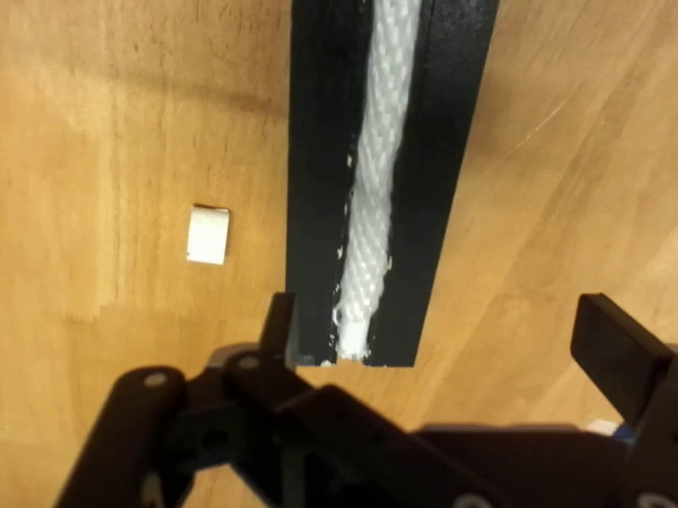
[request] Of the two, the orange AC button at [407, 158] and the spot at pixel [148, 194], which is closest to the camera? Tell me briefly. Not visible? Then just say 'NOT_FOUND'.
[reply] NOT_FOUND
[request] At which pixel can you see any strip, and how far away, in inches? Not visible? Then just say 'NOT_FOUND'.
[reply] [326, 141], 8 inches
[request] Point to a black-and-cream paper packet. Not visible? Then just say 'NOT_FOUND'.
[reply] NOT_FOUND
